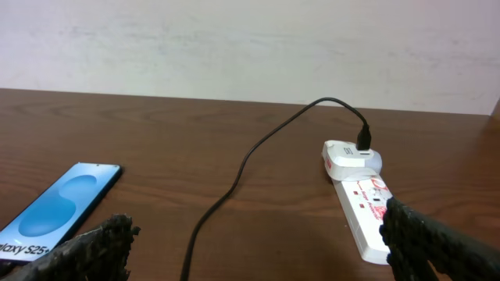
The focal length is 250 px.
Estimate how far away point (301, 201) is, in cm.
33.3
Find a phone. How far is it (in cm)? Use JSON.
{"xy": [49, 221], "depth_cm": 27.9}
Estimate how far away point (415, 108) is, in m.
0.60
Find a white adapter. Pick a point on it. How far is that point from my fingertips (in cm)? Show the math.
Where the fingertips would meet: pixel (247, 232), depth ≈ 9.5 cm
White adapter: pixel (353, 166), depth ≈ 31.9 cm
Ahead = object depth - fingertip depth = 31.9 - 9.5 = 22.4 cm
Right of the fingertips ≈ 13.4 cm
Down from the fingertips ≈ 0.0 cm
Total distance = sqrt(ahead^2 + right^2 + down^2) = sqrt(22.4^2 + 13.4^2 + 0.0^2) = 26.1 cm
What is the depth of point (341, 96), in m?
0.59
